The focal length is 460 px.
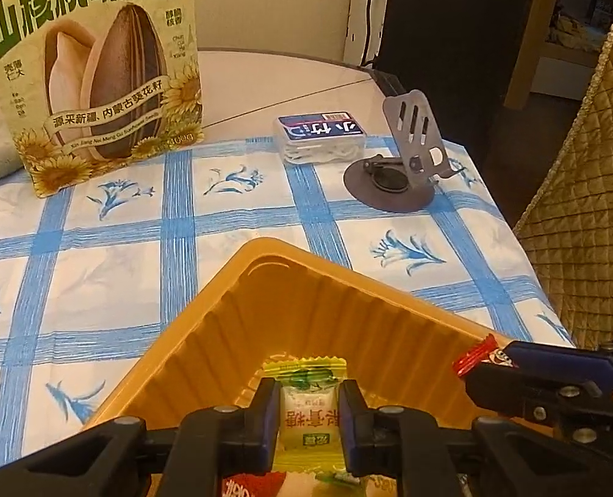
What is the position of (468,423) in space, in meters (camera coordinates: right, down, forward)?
(0.098, 0.105, 0.249)

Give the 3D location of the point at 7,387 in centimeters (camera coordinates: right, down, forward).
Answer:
(-20.3, 9.0, 24.9)

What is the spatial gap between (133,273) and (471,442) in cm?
29.8

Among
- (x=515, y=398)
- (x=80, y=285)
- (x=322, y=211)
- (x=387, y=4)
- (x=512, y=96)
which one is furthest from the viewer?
(x=512, y=96)

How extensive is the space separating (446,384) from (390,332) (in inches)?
1.82

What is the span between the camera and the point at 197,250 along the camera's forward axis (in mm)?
354

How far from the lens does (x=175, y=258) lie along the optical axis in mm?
346

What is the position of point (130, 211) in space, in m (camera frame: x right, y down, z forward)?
(-0.156, -0.035, 0.386)

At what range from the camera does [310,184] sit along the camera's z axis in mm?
427

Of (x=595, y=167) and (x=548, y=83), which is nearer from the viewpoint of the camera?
(x=595, y=167)

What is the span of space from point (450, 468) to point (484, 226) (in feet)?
1.185

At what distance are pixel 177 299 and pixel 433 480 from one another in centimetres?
27.4

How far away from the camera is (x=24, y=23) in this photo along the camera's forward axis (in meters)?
0.283

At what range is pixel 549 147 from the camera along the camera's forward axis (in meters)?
2.223

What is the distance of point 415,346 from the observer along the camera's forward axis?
247 millimetres

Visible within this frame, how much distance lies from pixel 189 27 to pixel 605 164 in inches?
25.43

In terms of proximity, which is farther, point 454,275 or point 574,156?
point 574,156

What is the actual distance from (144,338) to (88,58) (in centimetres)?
24.6

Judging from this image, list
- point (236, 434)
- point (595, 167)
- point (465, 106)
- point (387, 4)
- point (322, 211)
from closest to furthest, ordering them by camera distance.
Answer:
point (236, 434)
point (322, 211)
point (595, 167)
point (387, 4)
point (465, 106)

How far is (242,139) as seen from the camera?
0.476m

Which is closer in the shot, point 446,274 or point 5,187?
point 446,274

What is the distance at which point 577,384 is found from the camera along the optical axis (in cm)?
13.4

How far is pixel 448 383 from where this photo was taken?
9.69 inches
